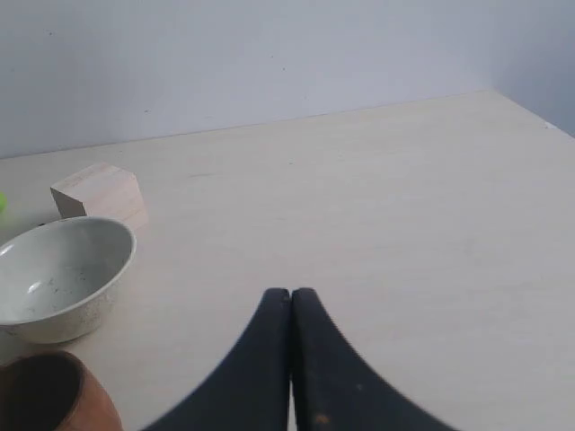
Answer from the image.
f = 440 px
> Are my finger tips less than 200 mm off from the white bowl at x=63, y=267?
nope
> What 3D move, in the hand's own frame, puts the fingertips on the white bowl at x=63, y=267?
198 mm left / 124 mm down / 255 mm forward
